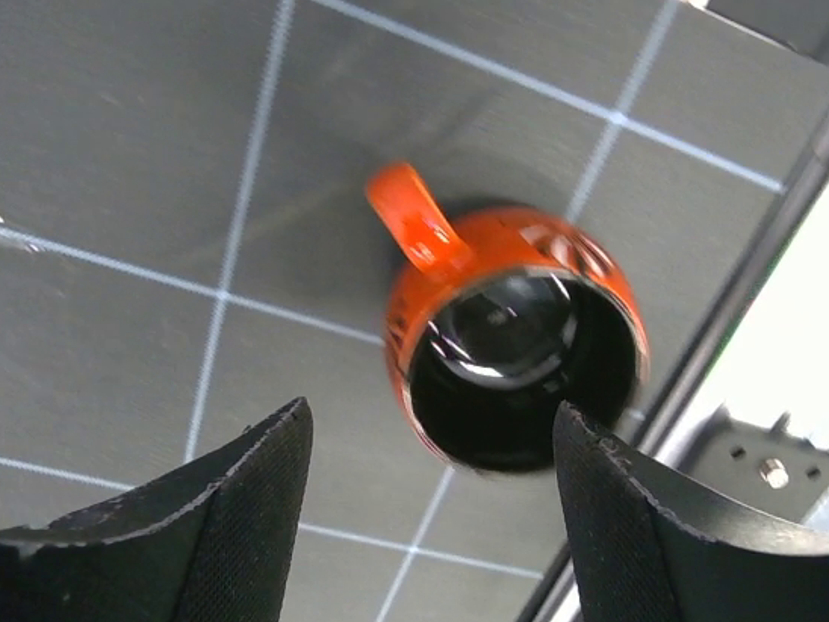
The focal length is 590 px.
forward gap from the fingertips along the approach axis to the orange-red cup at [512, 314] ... 7 cm.
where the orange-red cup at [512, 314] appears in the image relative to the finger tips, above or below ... Above.
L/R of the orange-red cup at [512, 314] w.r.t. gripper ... Right.
